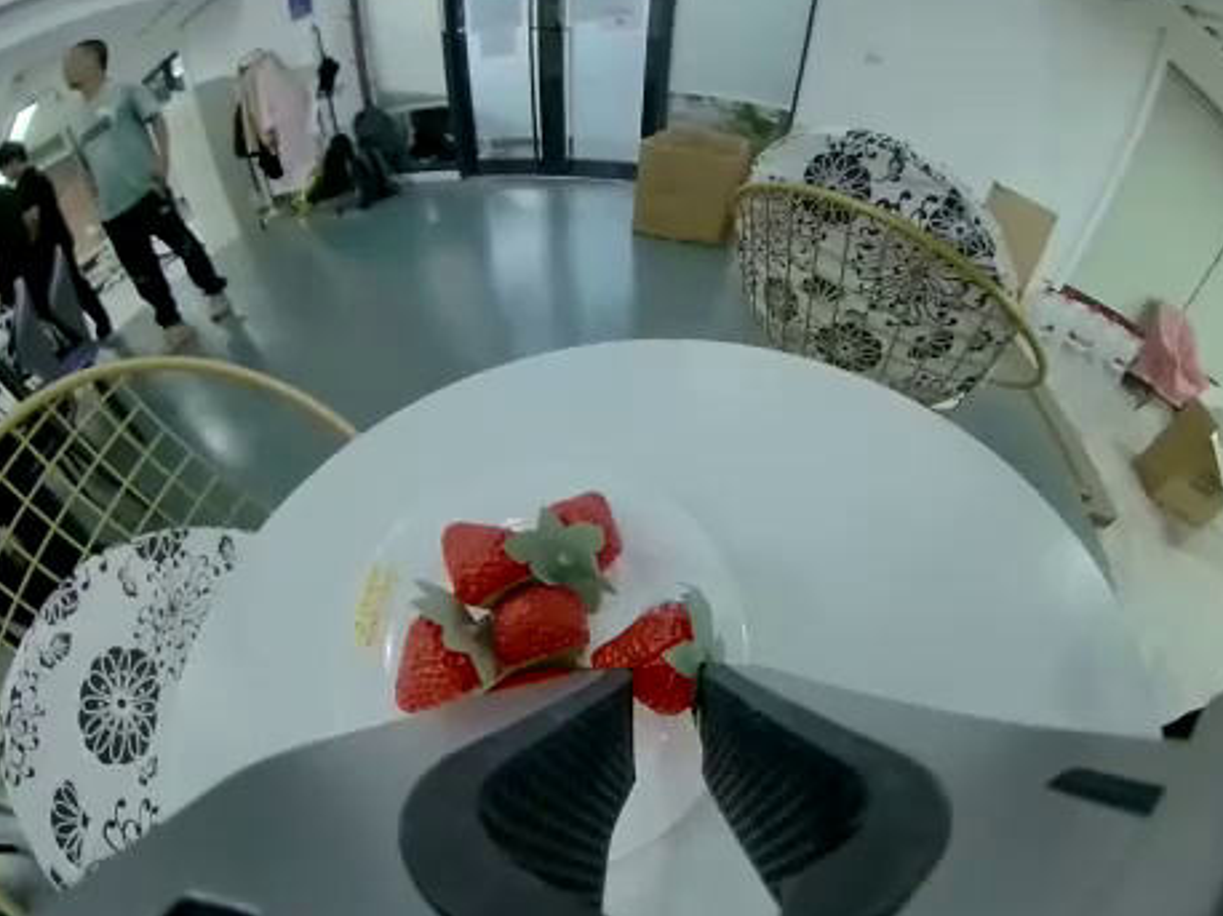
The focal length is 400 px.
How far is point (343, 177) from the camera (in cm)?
240.6
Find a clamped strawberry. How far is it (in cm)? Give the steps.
Location: (663, 647)
Opposite edges: (638, 619), (695, 690)
Size in pixels = sqrt((695 - 638)^2 + (690 - 619)^2) = 91 px
Physical size: about 2.8 cm
Depth = focal length * physical size / size in pixels = 400 * 2.8 / 91 = 12.3 cm
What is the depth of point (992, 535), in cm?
18.7
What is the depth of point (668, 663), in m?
0.112
